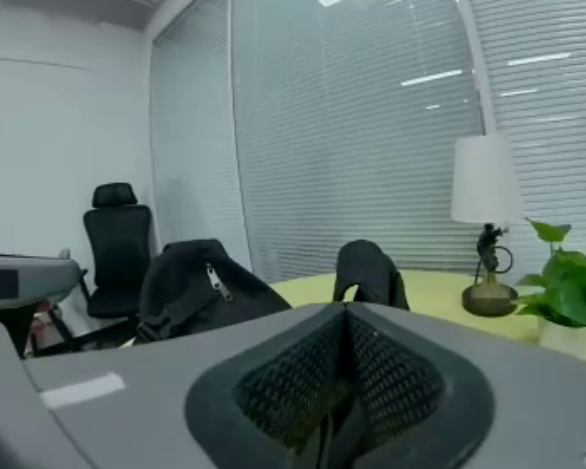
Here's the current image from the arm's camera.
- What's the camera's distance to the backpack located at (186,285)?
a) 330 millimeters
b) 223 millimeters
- a) 330 millimeters
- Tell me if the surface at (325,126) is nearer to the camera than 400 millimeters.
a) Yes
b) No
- b) No
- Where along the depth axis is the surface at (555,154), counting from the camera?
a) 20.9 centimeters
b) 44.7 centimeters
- b) 44.7 centimeters
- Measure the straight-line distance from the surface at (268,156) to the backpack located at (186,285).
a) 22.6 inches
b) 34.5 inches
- b) 34.5 inches
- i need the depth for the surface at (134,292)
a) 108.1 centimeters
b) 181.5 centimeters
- b) 181.5 centimeters
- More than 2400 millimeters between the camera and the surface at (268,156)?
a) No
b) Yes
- a) No
